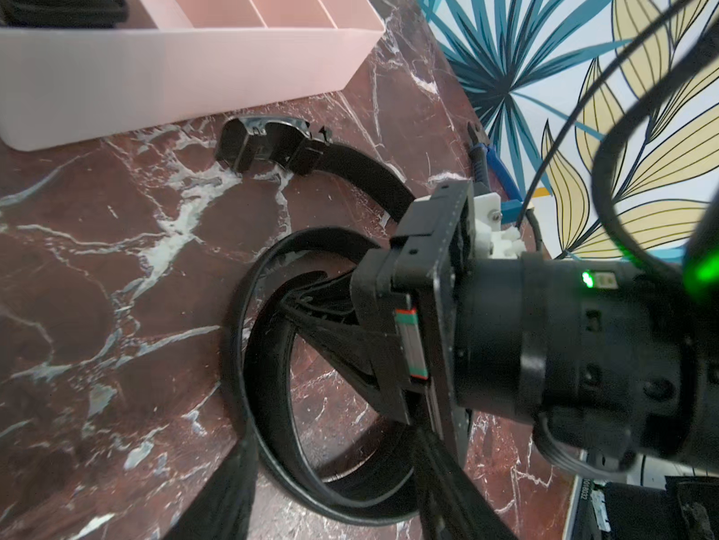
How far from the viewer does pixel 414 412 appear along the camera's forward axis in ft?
0.41

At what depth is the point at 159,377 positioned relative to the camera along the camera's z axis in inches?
6.10

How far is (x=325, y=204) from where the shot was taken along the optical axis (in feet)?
0.89

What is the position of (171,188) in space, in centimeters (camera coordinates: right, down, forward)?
(-12.3, -5.0, 18.9)

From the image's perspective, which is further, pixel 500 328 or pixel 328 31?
pixel 328 31

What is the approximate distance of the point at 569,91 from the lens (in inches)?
20.33

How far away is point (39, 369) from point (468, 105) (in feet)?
2.06

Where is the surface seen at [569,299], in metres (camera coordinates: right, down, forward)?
(0.063, 0.008, 0.096)

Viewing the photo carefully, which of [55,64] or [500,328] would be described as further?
[55,64]

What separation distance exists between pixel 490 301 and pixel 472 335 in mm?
12

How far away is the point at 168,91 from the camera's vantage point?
0.575 feet

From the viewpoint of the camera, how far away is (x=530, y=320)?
96 millimetres

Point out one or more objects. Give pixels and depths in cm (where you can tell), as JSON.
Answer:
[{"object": "buckle", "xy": [264, 150]}, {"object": "loose belt", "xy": [264, 374], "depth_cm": 17.1}]

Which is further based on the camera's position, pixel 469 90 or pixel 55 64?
pixel 469 90

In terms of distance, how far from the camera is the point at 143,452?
142mm

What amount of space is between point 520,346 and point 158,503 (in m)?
0.17

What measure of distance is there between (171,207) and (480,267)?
183mm

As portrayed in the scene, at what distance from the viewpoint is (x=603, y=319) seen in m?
0.09
